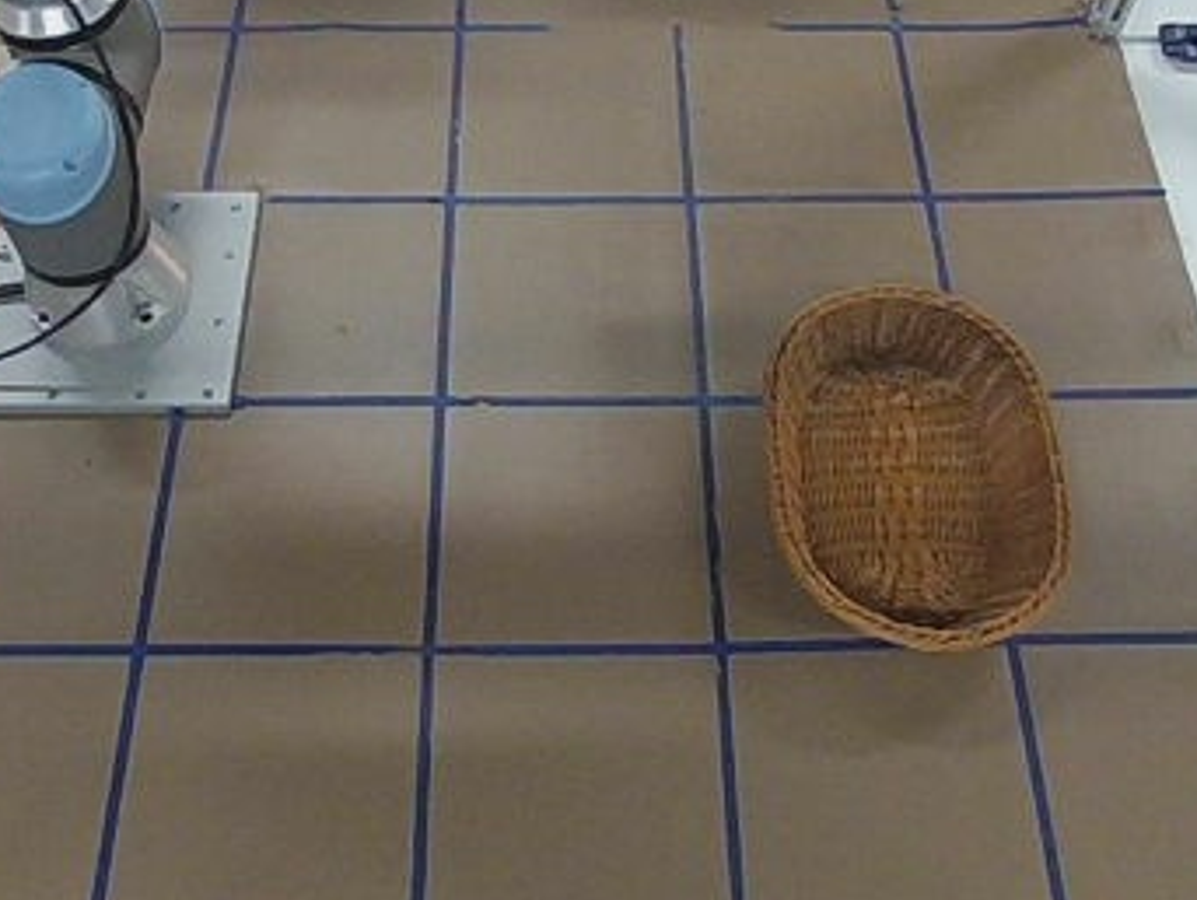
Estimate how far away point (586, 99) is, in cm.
137.3
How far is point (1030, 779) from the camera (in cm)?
100.6
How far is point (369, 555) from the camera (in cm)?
110.8
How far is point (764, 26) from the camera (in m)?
1.419
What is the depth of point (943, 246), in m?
1.268
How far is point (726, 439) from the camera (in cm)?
116.0
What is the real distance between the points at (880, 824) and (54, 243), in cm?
81.2
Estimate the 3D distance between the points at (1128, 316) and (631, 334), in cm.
47.0
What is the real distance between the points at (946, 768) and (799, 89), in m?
0.736
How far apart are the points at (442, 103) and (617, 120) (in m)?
0.187
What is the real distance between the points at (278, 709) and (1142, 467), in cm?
77.5
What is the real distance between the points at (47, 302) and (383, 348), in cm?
30.1
